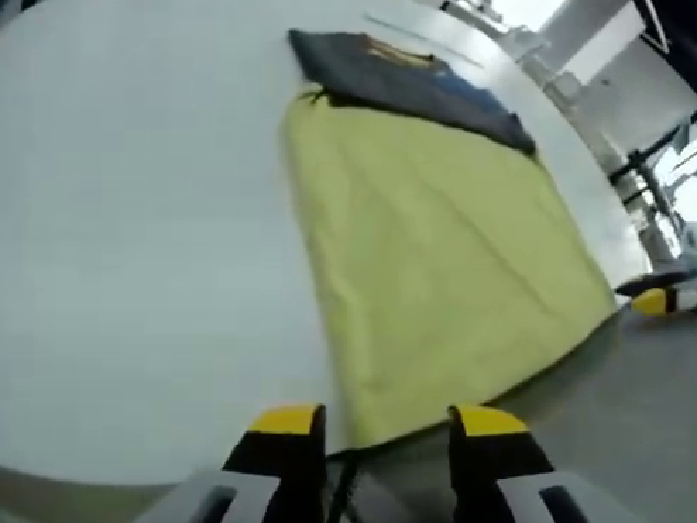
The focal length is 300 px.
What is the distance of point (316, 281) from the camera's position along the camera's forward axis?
15.0cm

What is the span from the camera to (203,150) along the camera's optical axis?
163 mm

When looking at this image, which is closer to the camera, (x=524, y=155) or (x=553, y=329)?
(x=553, y=329)

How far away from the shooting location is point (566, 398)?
0.624ft

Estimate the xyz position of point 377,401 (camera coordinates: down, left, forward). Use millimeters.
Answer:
(65, -12, 129)

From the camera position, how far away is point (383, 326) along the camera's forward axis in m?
0.149

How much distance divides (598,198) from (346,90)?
558 mm

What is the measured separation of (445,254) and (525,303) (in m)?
0.082

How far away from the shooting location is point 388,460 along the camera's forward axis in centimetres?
12.2

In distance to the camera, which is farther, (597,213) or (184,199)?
(597,213)

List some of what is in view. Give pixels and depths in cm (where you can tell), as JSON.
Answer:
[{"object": "grey fabric", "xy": [627, 430]}, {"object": "white table", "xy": [106, 231]}, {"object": "yellow-green cloth", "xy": [436, 251], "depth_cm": 18.7}, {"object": "dark folded garment", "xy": [408, 76], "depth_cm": 30.2}]

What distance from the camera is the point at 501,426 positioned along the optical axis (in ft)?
0.248

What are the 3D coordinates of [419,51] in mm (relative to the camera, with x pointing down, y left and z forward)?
(-350, -104, 396)

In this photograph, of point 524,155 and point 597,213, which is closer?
point 524,155

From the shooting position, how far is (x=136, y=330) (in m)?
0.107

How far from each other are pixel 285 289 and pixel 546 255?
0.243 meters

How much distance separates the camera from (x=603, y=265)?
0.306 meters

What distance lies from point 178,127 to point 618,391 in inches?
19.26
